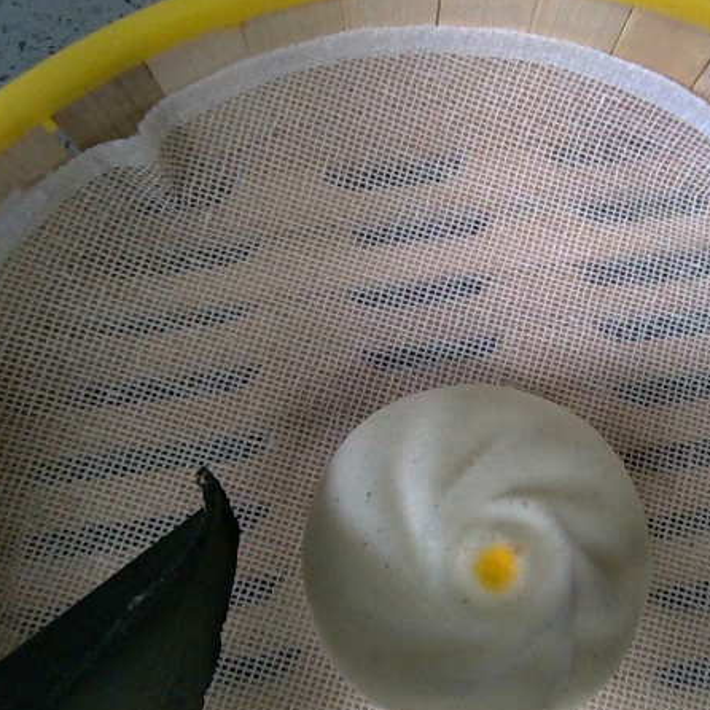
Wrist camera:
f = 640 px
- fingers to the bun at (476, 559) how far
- Approximately 18 millimeters.
